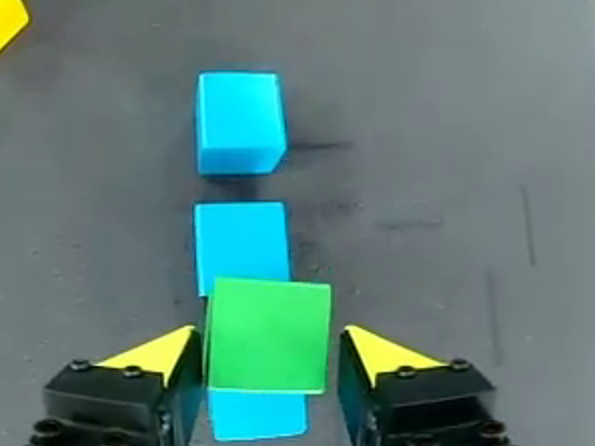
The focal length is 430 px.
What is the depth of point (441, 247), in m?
0.181
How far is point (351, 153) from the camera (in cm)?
18.5
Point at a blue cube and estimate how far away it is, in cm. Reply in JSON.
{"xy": [239, 103], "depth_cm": 14.8}
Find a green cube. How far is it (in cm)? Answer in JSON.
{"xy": [265, 325], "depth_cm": 10.0}
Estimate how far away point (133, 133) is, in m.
0.167
